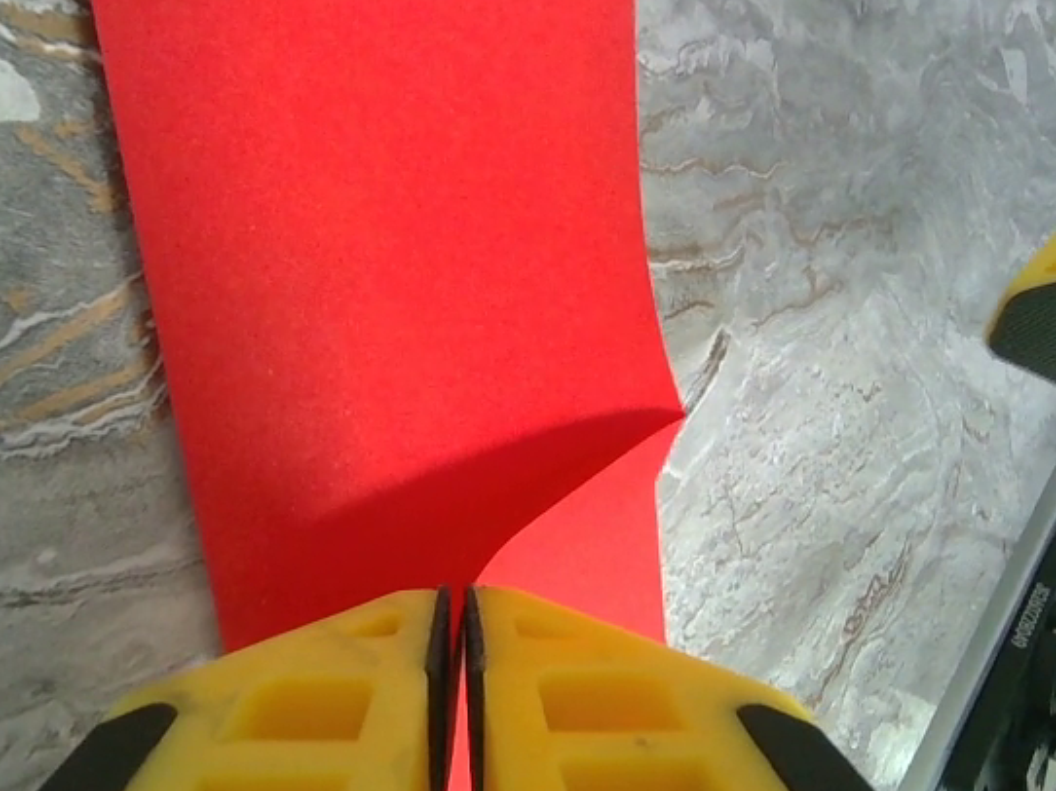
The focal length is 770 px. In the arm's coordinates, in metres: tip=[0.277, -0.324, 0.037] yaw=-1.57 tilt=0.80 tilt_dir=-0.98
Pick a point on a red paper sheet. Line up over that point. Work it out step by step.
Red paper sheet: at (373, 69)
Going straight down, the gripper lands at: (362, 584)
Offset right in the picture ≈ 0.001 m
Offset up in the picture ≈ 0.072 m
Picture right, in the arm's axes = (cos(yaw), sin(yaw)) = (cos(-1.57), sin(-1.57)) = (0.001, -1.000)
Picture up, in the arm's axes = (-sin(yaw), cos(yaw)) = (1.000, 0.001)
Move = offset right × picture right + offset up × picture up = 0.001 × (0.001, -1.000) + 0.072 × (1.000, 0.001) = (0.072, -0.001) m
Target = tip + move = (0.277, -0.324) + (0.072, -0.001) = (0.349, -0.325) m
Length of the move = √(0.072² + (-0.001)²) = 0.072 m
Lined up already (within 0.02 m)? 0.072 ≥ 0.02, so no
